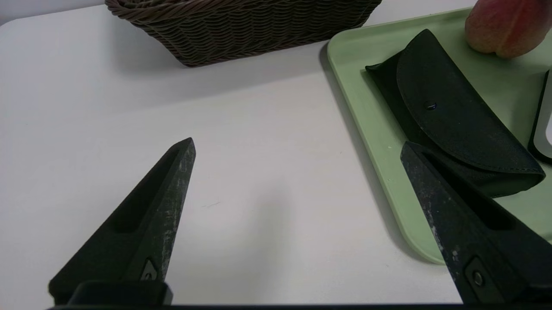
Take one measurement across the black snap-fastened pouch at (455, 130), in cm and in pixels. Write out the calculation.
Actual span ≈ 16.3 cm
Opposite edges: (394, 55), (508, 194)
Span in pixels = √((508 − 394)² + (194 − 55)²) = 180 px
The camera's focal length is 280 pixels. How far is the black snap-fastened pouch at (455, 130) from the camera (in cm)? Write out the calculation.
Distance from the camera = focal length × actual span / span in pixels = 280 × 16.3 / 180 = 25.4 cm
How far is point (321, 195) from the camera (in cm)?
24.8
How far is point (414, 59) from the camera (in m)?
0.269
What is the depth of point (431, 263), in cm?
21.6
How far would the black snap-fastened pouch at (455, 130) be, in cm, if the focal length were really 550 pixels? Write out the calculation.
Distance from the camera = focal length × actual span / span in pixels = 550 × 16.3 / 180 = 49.8 cm
